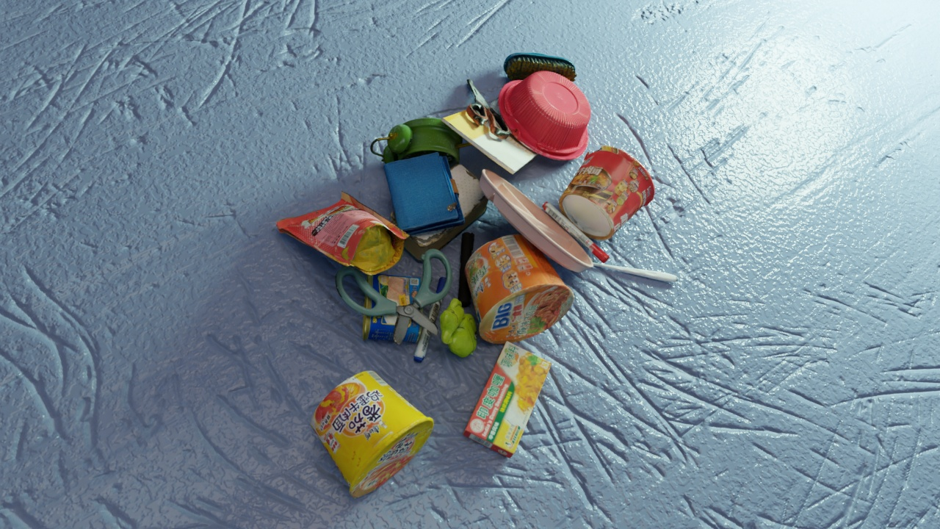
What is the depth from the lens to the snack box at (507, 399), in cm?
98.9
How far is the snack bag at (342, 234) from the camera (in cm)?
101.2
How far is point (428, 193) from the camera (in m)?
1.036
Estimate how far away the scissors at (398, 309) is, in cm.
98.8
